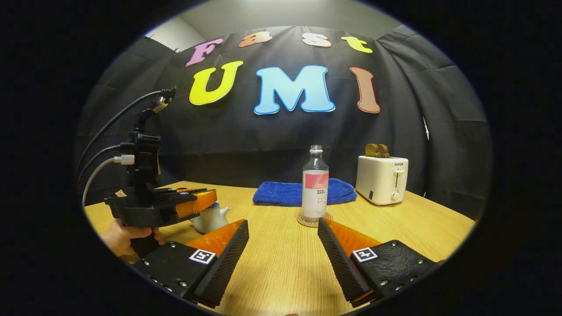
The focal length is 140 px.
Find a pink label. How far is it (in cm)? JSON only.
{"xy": [315, 184], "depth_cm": 27.1}
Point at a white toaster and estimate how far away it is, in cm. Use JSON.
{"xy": [382, 180], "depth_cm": 31.4}
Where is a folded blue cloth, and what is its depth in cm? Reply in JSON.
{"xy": [289, 193], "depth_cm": 43.4}
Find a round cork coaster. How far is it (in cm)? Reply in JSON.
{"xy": [308, 224], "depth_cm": 27.9}
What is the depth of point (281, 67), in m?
0.532
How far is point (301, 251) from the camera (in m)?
0.190
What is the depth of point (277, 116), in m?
0.543
